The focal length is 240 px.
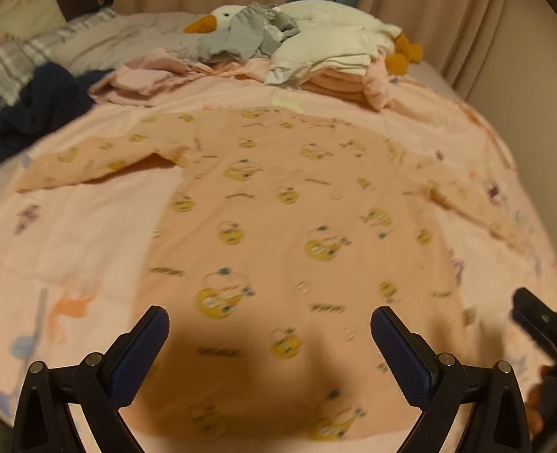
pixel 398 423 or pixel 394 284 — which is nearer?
pixel 398 423

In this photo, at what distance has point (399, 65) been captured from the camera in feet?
1.969

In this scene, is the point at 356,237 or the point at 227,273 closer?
the point at 227,273

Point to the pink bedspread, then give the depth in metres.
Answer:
[76,244], 0.195 metres

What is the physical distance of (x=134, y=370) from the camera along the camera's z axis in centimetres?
6.5

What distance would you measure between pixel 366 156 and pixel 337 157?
5.9 cm

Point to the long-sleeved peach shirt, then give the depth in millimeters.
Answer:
[295, 252], 232 millimeters

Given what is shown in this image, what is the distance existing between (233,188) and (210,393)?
21.1 cm

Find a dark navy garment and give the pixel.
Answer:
(41, 103)

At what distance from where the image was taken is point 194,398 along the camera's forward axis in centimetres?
13.5

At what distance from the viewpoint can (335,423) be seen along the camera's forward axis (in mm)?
140

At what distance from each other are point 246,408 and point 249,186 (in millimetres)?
227

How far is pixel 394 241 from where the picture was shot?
26.5 centimetres

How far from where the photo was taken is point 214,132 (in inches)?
13.50

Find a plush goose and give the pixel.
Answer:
(221,19)

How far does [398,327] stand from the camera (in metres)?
0.084

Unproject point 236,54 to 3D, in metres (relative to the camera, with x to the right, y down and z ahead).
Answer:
(-0.092, -0.398, 0.447)

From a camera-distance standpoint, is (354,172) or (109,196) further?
(354,172)

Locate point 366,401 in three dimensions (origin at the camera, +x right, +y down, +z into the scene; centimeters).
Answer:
(7.6, 14.6, 15.4)

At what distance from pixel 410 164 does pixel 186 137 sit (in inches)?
14.98

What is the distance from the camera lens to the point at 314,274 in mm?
220
